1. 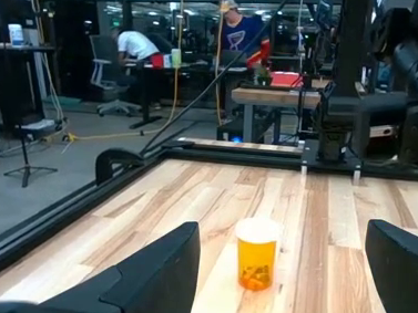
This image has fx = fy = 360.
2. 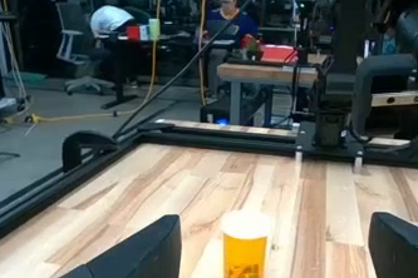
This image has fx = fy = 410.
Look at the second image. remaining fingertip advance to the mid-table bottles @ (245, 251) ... 0.221 metres
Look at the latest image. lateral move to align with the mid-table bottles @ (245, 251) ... left by 0.009 metres
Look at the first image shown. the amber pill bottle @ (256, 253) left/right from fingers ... left by 0.009 metres
